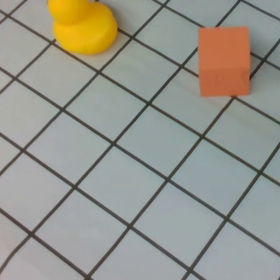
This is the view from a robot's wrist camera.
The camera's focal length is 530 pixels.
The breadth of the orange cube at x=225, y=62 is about 4 cm.
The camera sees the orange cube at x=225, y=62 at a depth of 37 cm.
